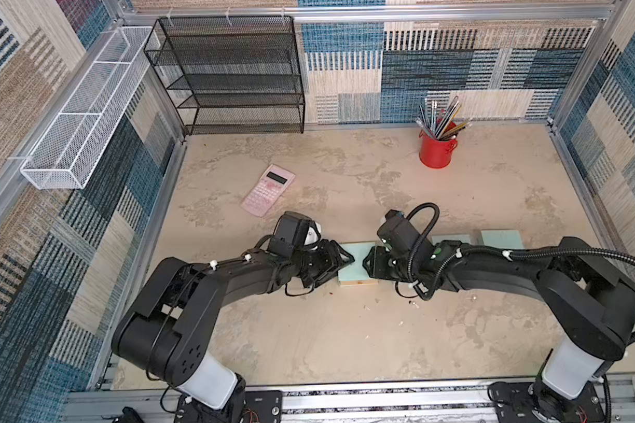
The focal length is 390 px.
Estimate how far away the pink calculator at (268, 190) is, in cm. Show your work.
Opposite edges: (251, 213), (285, 168)
True span ≈ 15.6 cm
Span in the image = √((285 − 251)² + (213 − 168)²) = 56 px
Distance from the camera = focal length × true span / span in the image = 390 × 15.6 / 56 = 108.6 cm
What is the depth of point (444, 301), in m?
0.884
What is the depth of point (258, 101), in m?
1.183
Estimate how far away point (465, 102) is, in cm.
122.0
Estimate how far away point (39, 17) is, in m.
0.715
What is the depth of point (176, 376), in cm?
44.0
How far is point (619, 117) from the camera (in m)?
0.980
